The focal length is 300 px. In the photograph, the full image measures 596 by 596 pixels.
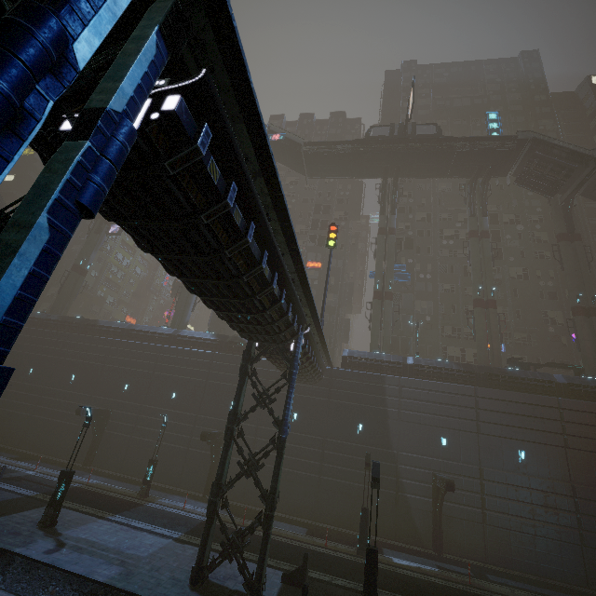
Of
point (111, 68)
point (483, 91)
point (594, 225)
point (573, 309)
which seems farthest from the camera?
point (483, 91)

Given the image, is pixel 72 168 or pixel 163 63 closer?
pixel 72 168

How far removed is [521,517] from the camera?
2120 centimetres

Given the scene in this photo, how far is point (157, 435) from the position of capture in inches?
1089

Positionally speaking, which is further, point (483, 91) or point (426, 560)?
point (483, 91)

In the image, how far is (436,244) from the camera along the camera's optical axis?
4347 centimetres

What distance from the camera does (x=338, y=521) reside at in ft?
75.4

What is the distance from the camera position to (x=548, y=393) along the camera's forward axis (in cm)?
2448

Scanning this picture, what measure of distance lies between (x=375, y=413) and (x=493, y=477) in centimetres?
930

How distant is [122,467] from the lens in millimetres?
27203

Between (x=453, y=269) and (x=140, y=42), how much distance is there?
4454cm

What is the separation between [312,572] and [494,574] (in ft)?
42.8

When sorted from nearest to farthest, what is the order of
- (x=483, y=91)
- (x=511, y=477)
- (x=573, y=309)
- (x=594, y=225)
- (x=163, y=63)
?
(x=163, y=63) < (x=511, y=477) < (x=573, y=309) < (x=594, y=225) < (x=483, y=91)

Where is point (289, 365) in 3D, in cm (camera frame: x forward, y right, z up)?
(1512, -45, -342)

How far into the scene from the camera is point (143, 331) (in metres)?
33.1

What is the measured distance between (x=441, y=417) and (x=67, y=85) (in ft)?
93.2

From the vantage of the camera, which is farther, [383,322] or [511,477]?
[383,322]

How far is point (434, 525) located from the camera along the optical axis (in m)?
21.5

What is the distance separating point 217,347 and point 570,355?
40383 mm

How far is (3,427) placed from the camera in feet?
101

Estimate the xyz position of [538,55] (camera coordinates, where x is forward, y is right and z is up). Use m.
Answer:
(53.97, 43.60, 43.93)

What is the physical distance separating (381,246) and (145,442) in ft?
108

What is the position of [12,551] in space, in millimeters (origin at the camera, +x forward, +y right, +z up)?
(12266, -11748, -10445)
